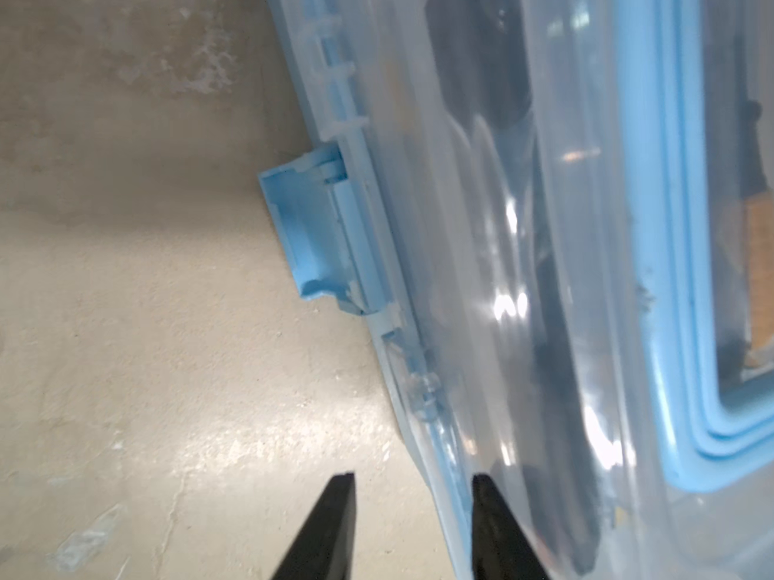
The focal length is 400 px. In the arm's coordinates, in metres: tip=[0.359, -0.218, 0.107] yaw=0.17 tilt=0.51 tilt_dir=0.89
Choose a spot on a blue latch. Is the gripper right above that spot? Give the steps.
Blue latch: at (313, 197)
Where the gripper would land: (328, 368)
Gap right in the image ≈ -0.007 m
Gap up in the image ≈ 0.069 m
Image right, in the arm's axes = (cos(yaw), sin(yaw)) = (cos(0.17), sin(0.17)) = (0.986, 0.169)
Image up, in the arm's axes = (-sin(yaw), cos(yaw)) = (-0.169, 0.986)
Move = gap right × image right + gap up × image up = -0.007 × (0.986, 0.169) + 0.069 × (-0.169, 0.986) = (-0.019, 0.067) m
New position = tip + move = (0.359, -0.218) + (-0.019, 0.067) = (0.340, -0.151) m
Length of the move = √((-0.019)² + 0.067²) = 0.070 m
Lined up (within 0.02 m)? 0.070 ≥ 0.02, so no
